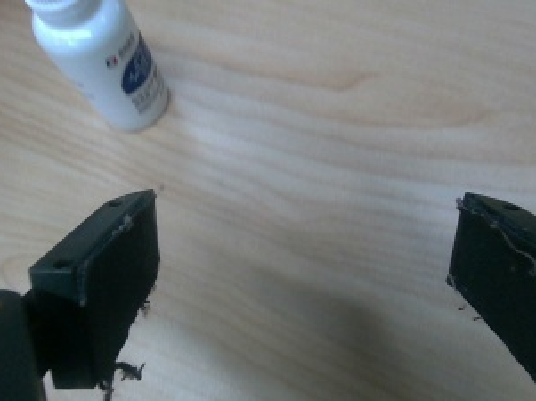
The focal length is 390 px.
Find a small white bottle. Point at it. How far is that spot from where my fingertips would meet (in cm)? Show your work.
Where the fingertips would meet: at (297, 218), depth: about 11.2 cm
Small white bottle: at (88, 34), depth: about 11.8 cm
Forward = object depth - fingertip depth = 11.8 - 11.2 = 0.6 cm
Right of the fingertips: about -6.4 cm
Down from the fingertips: about -5.6 cm
Total distance = sqrt(forward^2 + right^2 + down^2) = sqrt(0.6^2 + (-6.4)^2 + (-5.6)^2) = 8.5 cm
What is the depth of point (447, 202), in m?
0.146
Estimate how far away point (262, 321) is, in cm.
13.5
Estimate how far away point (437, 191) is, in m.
0.148
